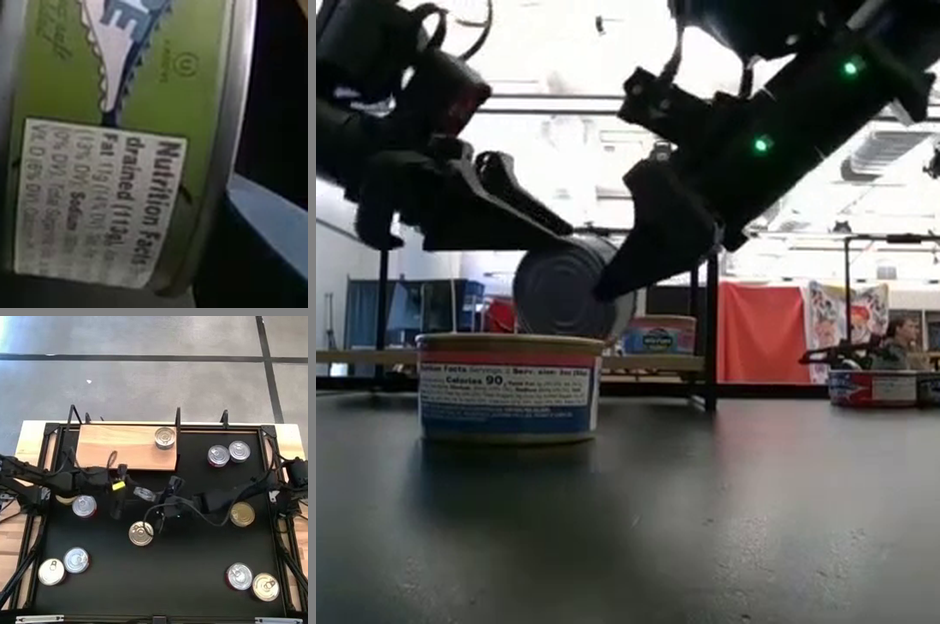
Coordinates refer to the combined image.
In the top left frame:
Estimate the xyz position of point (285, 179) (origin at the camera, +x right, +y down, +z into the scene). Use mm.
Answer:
(45, 8, 244)

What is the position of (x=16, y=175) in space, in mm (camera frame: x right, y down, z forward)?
(-19, 3, 90)

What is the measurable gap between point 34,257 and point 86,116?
25 mm

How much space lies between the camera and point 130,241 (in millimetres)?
96

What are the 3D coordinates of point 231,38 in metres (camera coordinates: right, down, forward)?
(0.010, -0.016, 0.090)

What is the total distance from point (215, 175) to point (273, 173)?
154mm

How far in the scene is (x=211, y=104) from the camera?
9.0 centimetres

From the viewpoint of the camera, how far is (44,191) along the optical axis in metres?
0.09

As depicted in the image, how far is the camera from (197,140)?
0.298 ft

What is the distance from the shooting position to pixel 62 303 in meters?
0.19

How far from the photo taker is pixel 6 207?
0.306ft

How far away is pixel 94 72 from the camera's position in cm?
8.6

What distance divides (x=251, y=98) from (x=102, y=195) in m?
0.17

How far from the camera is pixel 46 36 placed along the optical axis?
8.5 cm

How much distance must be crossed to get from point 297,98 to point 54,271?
0.18 meters

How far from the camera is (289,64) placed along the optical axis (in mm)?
274
